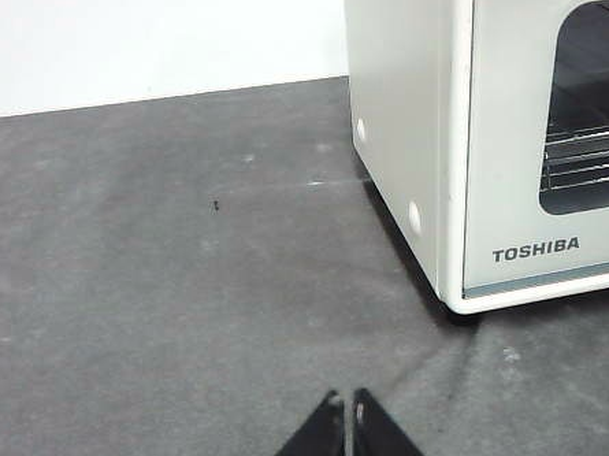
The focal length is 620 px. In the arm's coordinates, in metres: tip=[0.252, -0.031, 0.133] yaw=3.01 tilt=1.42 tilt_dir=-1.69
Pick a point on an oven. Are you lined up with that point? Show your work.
Oven: at (481, 121)
Going straight down, the gripper lands: below the image
Offset right in the image ≈ 0.053 m
Offset up in the image ≈ 0.133 m
Image right, in the arm's axes = (cos(yaw), sin(yaw)) = (cos(3.01), sin(3.01)) = (-0.991, 0.131)
Image up, in the arm's axes = (-sin(yaw), cos(yaw)) = (-0.131, -0.991)
Move = offset right * image right + offset up * image up = 0.053 * (-0.991, 0.131) + 0.133 * (-0.131, -0.991) = (-0.070, -0.125) m
Target = tip + move = (0.252, -0.031) + (-0.070, -0.125) = (0.182, -0.156) m
Length of the move = sqrt((-0.070)^2 + (-0.125)^2) = 0.143 m
Lined up (within 0.02 m)? 0.143 >= 0.02, so no
